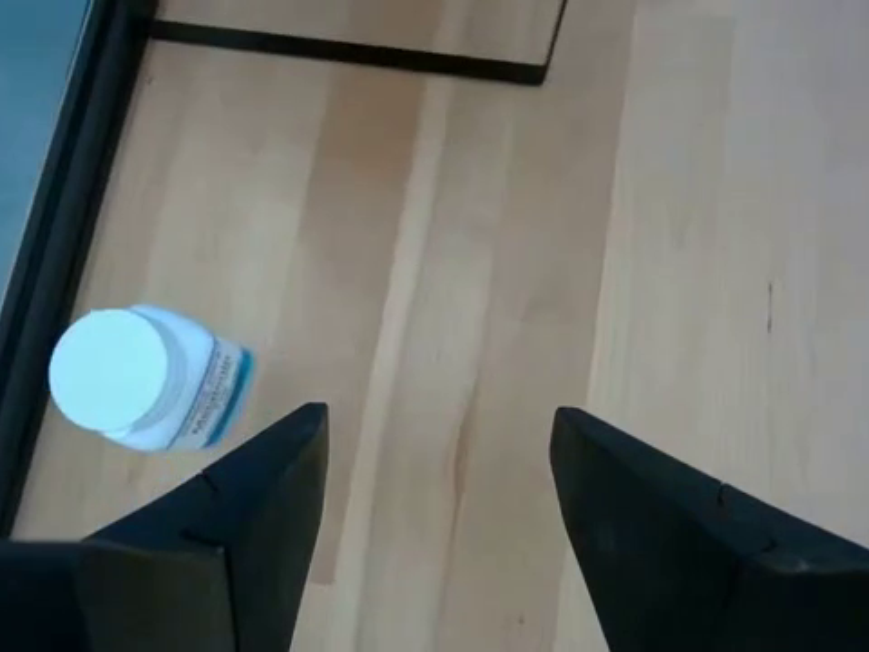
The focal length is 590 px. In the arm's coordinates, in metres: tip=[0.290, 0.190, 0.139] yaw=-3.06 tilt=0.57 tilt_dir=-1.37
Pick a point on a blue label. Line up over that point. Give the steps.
Blue label: at (219, 393)
Spot straight below the gripper: (441, 450)
Offset right in the image ~ -0.086 m
Offset up in the image ~ 0.022 m
Image right, in the arm's axes = (cos(yaw), sin(yaw)) = (cos(-3.06), sin(-3.06)) = (-0.997, -0.082)
Image up, in the arm's axes = (-sin(yaw), cos(yaw)) = (0.082, -0.997)
Move = offset right * image right + offset up * image up = -0.086 * (-0.997, -0.082) + 0.022 * (0.082, -0.997) = (0.088, -0.015) m
Goal = tip + move = (0.290, 0.190) + (0.088, -0.015) = (0.378, 0.175) m
Length of the move = sqrt(0.088**2 + (-0.015)**2) = 0.089 m
Lined up already (within 0.02 m)? 0.089 >= 0.02, so no
